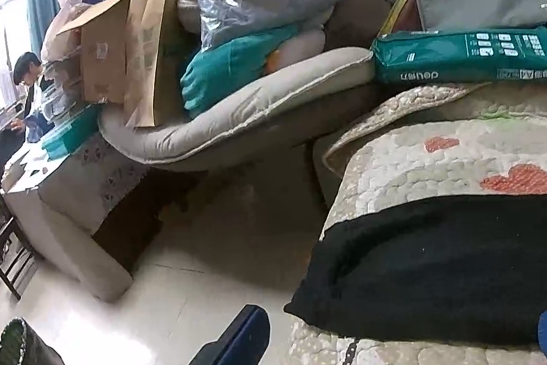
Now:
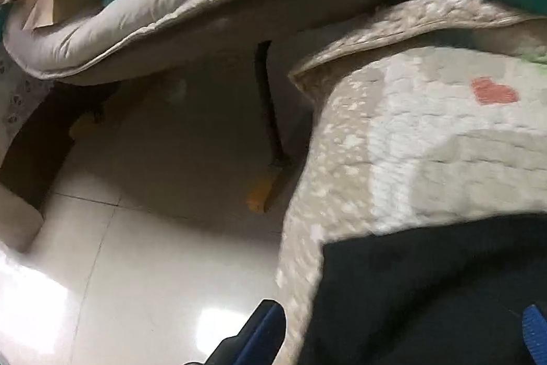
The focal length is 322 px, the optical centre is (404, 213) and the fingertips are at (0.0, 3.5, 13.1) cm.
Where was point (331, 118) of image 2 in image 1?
[344, 178]
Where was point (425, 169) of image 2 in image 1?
[386, 191]
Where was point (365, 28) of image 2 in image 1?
[362, 122]
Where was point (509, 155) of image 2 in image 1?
[440, 175]
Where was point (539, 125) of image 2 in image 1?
[470, 155]
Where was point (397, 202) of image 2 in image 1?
[368, 208]
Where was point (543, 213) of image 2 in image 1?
[448, 196]
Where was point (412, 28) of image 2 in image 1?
[391, 116]
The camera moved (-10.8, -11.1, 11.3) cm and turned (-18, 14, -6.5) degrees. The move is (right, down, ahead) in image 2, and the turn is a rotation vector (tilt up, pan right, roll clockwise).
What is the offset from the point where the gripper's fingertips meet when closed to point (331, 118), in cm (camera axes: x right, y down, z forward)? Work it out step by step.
Match in image 1: (344, 178)
Lens distortion: small
With the camera's turn undone = (344, 178) rotated by (18, -14, 6.5) degrees = (257, 47)
Disparity in x = 257 - 331 = -74 px
Pixels from centre = 257 - 404 = -147 px
Depth = (focal length · move right - pixels from centre · move ahead) / disparity = (322 · (-10.8) - (-147) · 11.3) / (-74) = (-3477.6 - (-1661.1)) / (-74) = -1816.5 / (-74) = 24.5 cm
Right of the camera ≈ -5.9 cm
Down from the camera ≈ -7.7 cm
From the fingertips = (right, down, depth) - fingertips = (-5.9, -7.7, 24.5) - (0.0, 3.5, 13.1) = (-5.9, -11.2, 11.4) cm
Would closing now pinch that exact spot? no
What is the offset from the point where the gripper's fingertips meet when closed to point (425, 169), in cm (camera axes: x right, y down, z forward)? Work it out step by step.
Match in image 1: (386, 191)
Lens distortion: small
With the camera's turn undone = (386, 191) rotated by (18, -14, 6.5) degrees = (308, 72)
Disparity in x = 308 - 425 = -117 px
Pixels from centre = 308 - 404 = -96 px
Depth = (focal length · move right - pixels from centre · move ahead) / disparity = (322 · (-10.8) - (-96) · 11.3) / (-117) = (-3477.6 - (-1084.8)) / (-117) = -2392.8 / (-117) = 20.5 cm
Right of the camera = (x - centre x) · depth / focal length = (425 - 404) · 20.5 / 322 = 1.3 cm
Down from the camera = (y - centre y) · depth / focal length = (169 - 213) · 20.5 / 322 = -2.8 cm
From the fingertips = (right, down, depth) - fingertips = (1.3, -2.8, 20.5) - (0.0, 3.5, 13.1) = (1.3, -6.3, 7.4) cm
Would closing now pinch that exact spot? no
